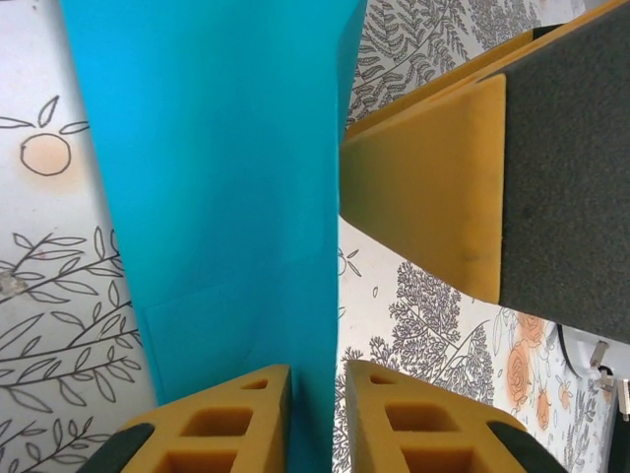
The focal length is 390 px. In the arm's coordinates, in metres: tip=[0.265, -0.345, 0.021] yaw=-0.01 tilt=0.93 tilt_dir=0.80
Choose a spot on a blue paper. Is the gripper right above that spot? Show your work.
Blue paper: pixel (218, 99)
Where the gripper would land: (285, 374)
Error right in the picture ≈ -0.029 m
Error up in the picture ≈ 0.064 m
Picture right, in the arm's axes = (cos(yaw), sin(yaw)) = (cos(-0.01), sin(-0.01)) = (1.000, -0.010)
Picture up, in the arm's axes = (-sin(yaw), cos(yaw)) = (0.010, 1.000)
Move = error right * picture right + error up * picture up = -0.029 * (1.000, -0.010) + 0.064 * (0.010, 1.000) = (-0.028, 0.064) m
New position = tip + move = (0.265, -0.345) + (-0.028, 0.064) = (0.237, -0.281) m
Distance to move = sqrt((-0.028)^2 + 0.064^2) = 0.070 m
Lined up (within 0.02 m)? 0.070 >= 0.02, so no
